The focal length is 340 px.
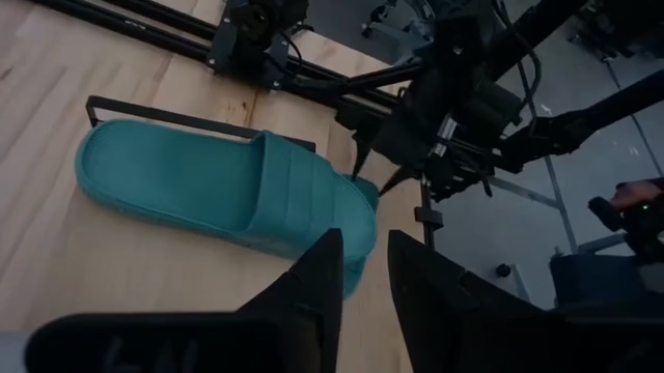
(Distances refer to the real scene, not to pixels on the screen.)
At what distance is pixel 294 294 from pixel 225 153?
0.264m

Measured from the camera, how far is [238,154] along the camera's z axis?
311 millimetres

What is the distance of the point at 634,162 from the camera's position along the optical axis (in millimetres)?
3209

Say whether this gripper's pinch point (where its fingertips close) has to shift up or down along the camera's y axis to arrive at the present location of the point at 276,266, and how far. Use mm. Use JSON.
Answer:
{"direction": "down", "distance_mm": 52}

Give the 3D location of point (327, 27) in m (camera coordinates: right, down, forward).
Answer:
(-0.046, -1.054, 2.174)

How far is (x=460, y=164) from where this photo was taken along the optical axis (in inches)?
30.28

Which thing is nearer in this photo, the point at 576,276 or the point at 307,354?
the point at 307,354

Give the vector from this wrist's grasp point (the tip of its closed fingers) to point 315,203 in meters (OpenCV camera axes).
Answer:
(-0.026, -0.007, 0.189)

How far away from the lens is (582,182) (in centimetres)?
264.0

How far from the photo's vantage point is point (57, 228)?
374mm

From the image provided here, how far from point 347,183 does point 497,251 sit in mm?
1850

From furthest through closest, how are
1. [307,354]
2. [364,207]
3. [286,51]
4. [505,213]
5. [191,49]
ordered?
[505,213], [286,51], [191,49], [364,207], [307,354]

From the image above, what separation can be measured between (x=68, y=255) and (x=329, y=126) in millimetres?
442

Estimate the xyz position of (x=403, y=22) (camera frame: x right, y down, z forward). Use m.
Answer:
(0.482, -1.177, 2.347)

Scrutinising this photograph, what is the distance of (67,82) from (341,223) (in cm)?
42.7

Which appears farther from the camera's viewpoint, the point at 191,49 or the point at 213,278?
the point at 191,49

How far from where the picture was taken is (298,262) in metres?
0.081

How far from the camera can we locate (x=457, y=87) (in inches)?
16.44

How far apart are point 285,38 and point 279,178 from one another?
44.2 cm

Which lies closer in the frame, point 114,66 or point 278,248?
point 278,248

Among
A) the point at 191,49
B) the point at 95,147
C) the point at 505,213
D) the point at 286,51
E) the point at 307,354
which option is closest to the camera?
the point at 307,354

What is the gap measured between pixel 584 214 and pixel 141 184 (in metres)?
2.968

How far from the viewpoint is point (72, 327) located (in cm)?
3.5

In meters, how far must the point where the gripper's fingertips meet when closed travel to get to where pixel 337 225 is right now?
0.213

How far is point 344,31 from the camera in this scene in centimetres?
222.1

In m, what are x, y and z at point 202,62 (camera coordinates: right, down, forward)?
(-0.219, -0.212, 0.557)

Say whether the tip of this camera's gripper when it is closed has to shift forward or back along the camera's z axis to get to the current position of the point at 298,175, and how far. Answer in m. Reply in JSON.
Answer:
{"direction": "forward", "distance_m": 0.189}
